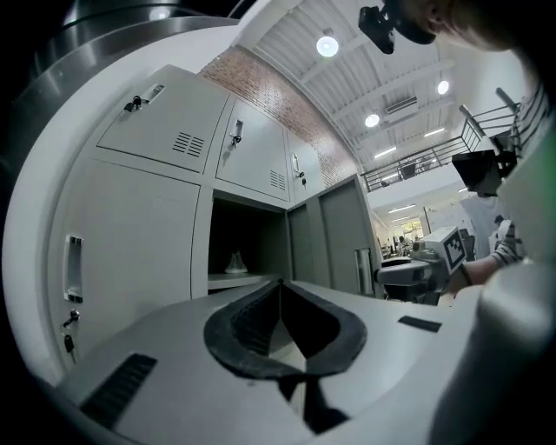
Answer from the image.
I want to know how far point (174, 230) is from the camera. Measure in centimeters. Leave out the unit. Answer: 20.4
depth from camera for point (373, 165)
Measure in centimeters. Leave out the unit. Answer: 501.8
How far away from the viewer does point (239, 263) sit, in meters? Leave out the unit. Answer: 0.477
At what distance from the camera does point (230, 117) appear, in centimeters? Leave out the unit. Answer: 36.0
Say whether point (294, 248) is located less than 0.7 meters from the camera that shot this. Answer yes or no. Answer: yes
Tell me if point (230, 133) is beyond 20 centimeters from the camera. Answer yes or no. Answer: yes
